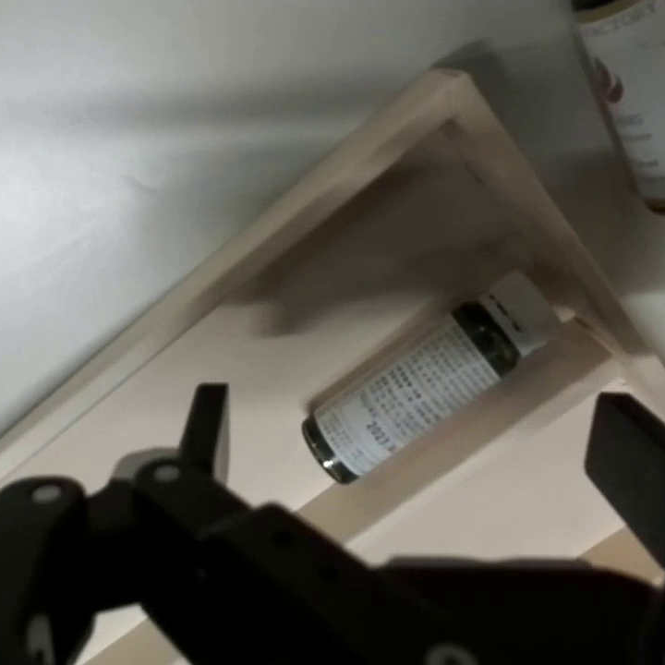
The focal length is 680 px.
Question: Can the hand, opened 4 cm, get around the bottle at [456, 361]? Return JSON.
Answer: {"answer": true}

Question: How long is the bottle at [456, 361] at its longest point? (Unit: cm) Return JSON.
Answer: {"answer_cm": 8.0}

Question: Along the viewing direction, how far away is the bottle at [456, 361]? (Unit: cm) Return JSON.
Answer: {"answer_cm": 18.9}

